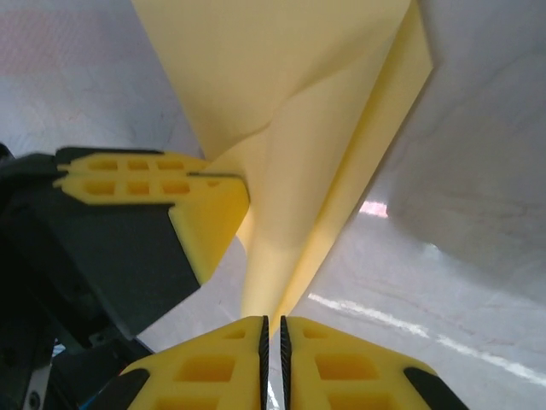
**quick check: point (13,296) or point (65,14) closer to cam?**
point (13,296)

**What's the depth to point (345,58)? Answer in cm. A rough figure will do. Number only.**
9

**Can you tell me which is farther away, point (363,306) or point (218,380)?**
point (363,306)

**From where this photo was taken, how far away is the yellow sheet at (290,84)? Answer in cm. A rough figure will do. Number only.**
11

**Point (13,296) and the yellow sheet at (290,84): distance? Answer in cm. A rough figure will do. Number only.**
11

